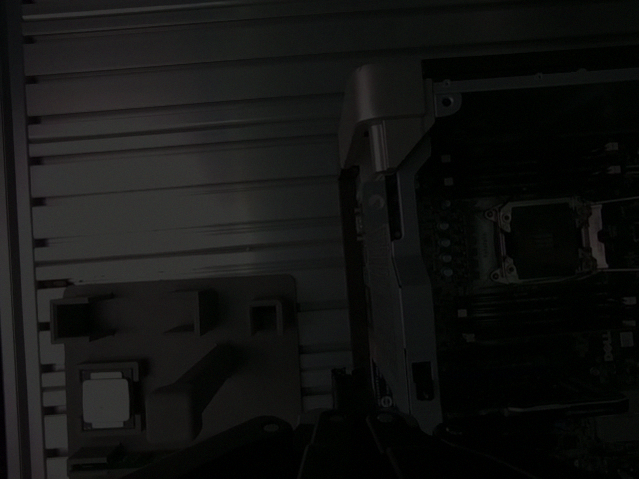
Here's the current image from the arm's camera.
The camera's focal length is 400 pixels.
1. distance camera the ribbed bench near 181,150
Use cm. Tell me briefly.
37.5 cm from the camera.
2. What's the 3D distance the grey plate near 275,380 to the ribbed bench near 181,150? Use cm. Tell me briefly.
roughly 23.3 cm
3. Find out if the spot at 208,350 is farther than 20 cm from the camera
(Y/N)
Y
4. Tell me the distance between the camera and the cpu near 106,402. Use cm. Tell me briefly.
The cpu near 106,402 sits about 34.7 cm away.
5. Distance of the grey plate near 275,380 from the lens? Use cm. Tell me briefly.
36.4 cm, roughly.
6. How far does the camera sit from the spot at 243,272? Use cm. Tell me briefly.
It's roughly 37.1 cm from the lens.
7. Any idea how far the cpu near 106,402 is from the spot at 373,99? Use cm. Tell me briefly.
Straight line: 33.6 cm.
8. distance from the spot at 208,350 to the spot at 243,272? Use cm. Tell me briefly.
My estimate is 7.9 cm.
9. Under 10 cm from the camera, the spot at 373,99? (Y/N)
N
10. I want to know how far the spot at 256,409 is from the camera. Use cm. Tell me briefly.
It's about 36.2 cm away.
